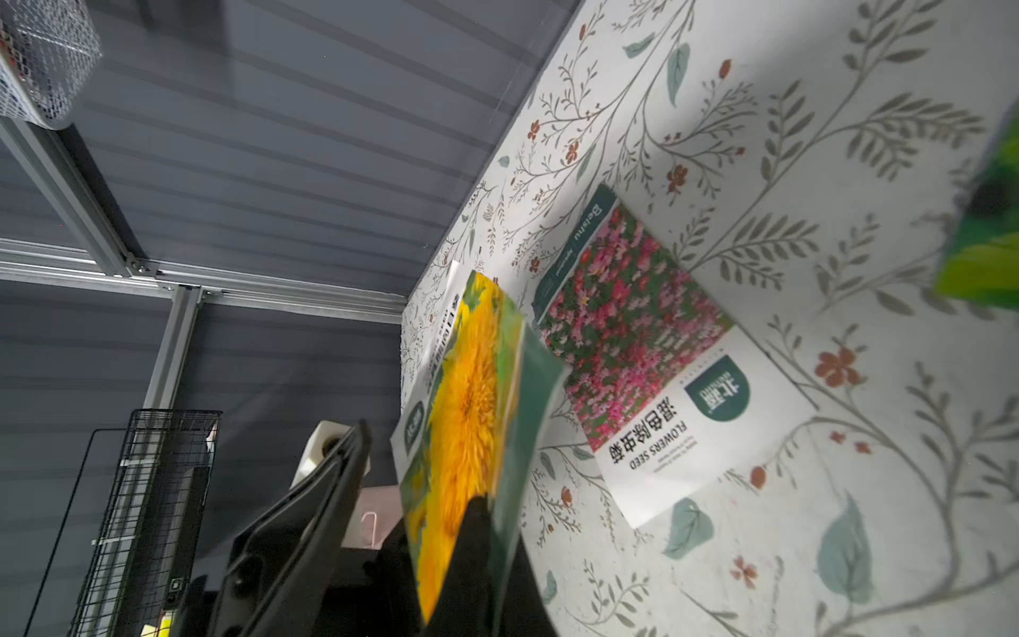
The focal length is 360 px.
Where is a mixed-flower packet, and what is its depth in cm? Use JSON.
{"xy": [681, 396], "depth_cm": 18.3}
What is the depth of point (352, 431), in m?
0.12
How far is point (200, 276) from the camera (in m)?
0.63
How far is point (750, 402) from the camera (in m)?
0.15
